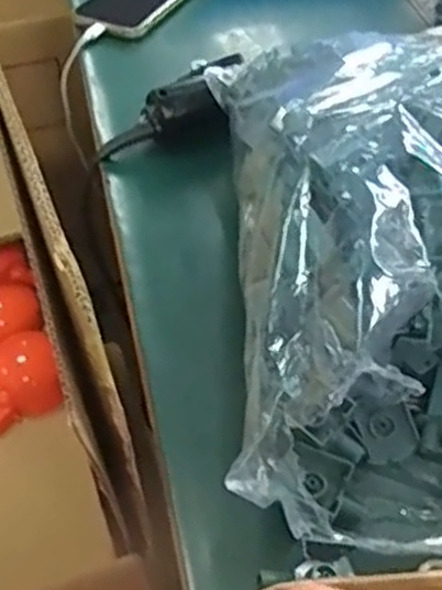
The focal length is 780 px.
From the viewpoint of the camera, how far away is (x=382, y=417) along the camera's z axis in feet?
1.29

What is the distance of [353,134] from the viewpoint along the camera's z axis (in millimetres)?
402

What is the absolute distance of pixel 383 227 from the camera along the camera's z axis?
14.53 inches

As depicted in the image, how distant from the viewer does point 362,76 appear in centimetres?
45.5

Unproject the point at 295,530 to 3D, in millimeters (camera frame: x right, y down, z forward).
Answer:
(33, 103, 343)

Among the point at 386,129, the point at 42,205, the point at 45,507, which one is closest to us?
the point at 42,205

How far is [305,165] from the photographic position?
40.7 cm

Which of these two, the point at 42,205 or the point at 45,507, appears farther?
the point at 45,507

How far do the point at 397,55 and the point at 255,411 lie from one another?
23.5 cm

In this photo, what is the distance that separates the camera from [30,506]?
1.838 feet

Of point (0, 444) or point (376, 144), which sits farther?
point (0, 444)

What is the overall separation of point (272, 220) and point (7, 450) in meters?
0.30

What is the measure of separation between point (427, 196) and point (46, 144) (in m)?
0.66

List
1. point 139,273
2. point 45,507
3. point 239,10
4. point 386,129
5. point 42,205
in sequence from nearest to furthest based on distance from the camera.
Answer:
point 42,205, point 386,129, point 139,273, point 45,507, point 239,10

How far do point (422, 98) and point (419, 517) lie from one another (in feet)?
0.70

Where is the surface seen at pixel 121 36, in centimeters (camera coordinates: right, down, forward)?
(-8.7, -22.4, 68.5)

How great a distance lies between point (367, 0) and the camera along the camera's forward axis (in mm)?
734

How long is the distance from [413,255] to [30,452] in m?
0.34

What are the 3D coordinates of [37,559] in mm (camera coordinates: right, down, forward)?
(-129, 186, 547)

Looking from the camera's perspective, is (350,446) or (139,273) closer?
(350,446)

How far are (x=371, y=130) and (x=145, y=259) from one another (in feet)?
0.56

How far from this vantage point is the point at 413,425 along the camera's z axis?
15.47 inches

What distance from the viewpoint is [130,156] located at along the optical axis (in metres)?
0.57
